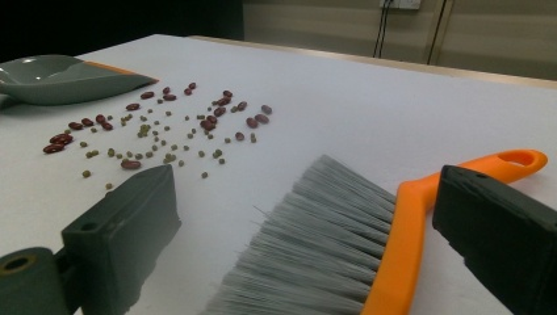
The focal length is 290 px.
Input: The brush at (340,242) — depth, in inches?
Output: Around 5.7 in.
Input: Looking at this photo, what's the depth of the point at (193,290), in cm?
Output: Around 14.0 cm.
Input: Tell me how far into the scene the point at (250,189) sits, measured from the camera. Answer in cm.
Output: Around 19.8 cm.
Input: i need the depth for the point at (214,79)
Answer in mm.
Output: Around 380 mm.
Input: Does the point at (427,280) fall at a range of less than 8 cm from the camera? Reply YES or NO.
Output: NO.
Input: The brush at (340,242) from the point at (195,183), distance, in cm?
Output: Around 11.3 cm.
